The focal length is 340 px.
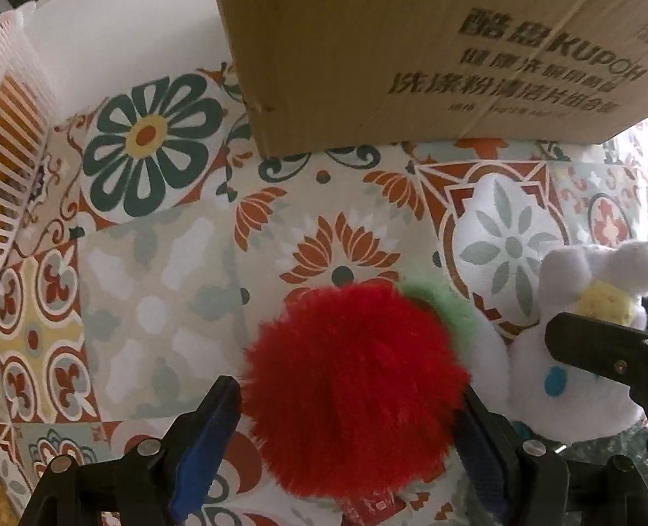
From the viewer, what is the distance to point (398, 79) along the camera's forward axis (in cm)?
10.7

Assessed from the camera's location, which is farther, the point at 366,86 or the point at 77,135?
the point at 77,135

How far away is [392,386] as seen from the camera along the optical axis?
0.083m

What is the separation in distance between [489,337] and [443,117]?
0.100 meters

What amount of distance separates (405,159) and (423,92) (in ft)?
0.162

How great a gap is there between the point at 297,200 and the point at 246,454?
0.405 ft

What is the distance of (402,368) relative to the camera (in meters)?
0.086

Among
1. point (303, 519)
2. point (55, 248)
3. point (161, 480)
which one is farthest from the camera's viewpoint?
point (55, 248)

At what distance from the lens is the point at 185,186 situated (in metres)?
0.157

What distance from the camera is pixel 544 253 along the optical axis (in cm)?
15.8

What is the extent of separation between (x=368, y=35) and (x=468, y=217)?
0.351ft

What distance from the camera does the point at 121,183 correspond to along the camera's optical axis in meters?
0.157

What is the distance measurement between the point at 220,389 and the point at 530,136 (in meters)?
0.203

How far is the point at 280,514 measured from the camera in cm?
13.0

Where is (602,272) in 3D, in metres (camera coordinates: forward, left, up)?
(0.101, -0.112, -0.001)

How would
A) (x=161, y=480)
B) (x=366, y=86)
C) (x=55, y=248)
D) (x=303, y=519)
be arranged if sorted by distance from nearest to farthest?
1. (x=161, y=480)
2. (x=366, y=86)
3. (x=303, y=519)
4. (x=55, y=248)

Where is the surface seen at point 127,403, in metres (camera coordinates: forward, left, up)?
(0.137, 0.101, -0.068)

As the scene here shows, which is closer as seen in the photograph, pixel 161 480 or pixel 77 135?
pixel 161 480

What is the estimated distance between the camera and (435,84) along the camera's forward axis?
11.0 centimetres

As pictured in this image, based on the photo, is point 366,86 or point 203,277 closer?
point 366,86

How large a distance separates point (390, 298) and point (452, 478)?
0.369ft

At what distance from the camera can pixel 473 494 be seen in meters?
0.127

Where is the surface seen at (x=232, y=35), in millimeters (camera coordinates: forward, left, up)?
(75, 26, 64)
